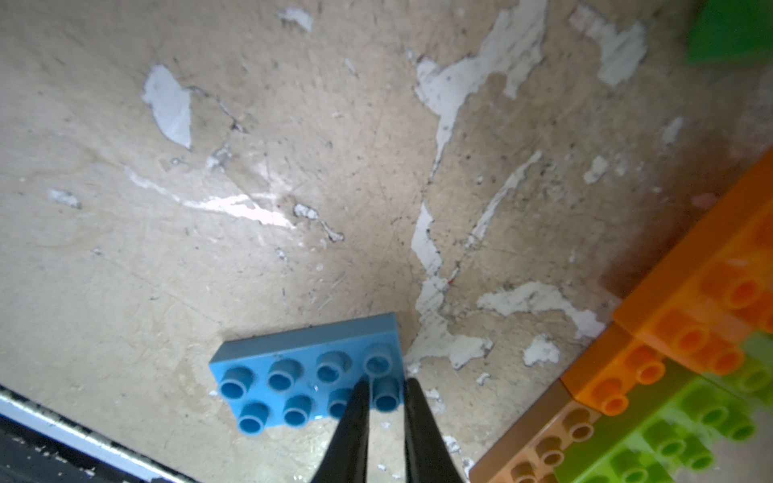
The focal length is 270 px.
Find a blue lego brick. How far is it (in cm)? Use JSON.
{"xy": [288, 376], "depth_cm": 8.8}
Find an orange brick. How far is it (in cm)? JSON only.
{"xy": [618, 363], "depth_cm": 9.6}
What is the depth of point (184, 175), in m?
0.08
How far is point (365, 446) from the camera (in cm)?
7.8
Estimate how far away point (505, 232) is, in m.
0.09
